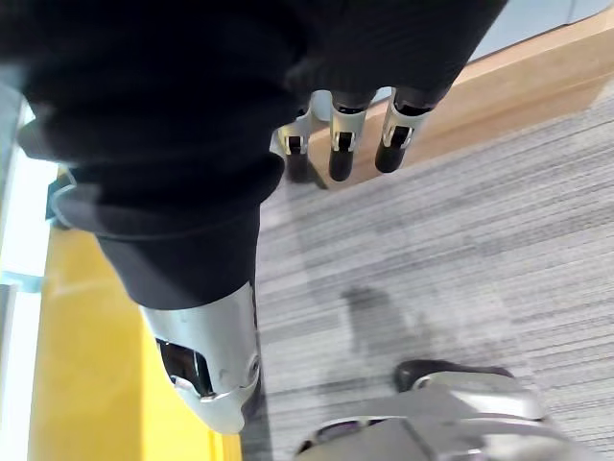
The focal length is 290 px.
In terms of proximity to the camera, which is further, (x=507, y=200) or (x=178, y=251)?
(x=507, y=200)

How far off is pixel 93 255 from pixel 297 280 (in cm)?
44.0

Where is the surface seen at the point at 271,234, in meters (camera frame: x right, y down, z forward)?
(-0.066, -0.014, 0.725)

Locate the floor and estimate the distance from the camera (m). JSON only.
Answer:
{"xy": [461, 249], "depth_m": 0.553}

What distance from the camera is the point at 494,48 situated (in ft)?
1.393

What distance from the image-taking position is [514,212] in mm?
536

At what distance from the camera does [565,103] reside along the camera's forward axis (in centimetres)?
52.2

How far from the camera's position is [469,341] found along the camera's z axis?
510 millimetres

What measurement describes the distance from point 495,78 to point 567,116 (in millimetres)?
222

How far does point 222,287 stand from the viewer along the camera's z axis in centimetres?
6.3

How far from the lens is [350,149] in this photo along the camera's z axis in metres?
0.168

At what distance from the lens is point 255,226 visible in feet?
0.217

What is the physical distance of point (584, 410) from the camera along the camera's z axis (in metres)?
0.430

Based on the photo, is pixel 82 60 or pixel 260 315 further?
pixel 260 315

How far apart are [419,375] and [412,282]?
0.166 m

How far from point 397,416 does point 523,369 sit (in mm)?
404

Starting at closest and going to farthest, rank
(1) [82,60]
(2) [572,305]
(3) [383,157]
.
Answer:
1. (1) [82,60]
2. (3) [383,157]
3. (2) [572,305]

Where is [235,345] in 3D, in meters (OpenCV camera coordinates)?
(-0.015, 0.025, 0.071)
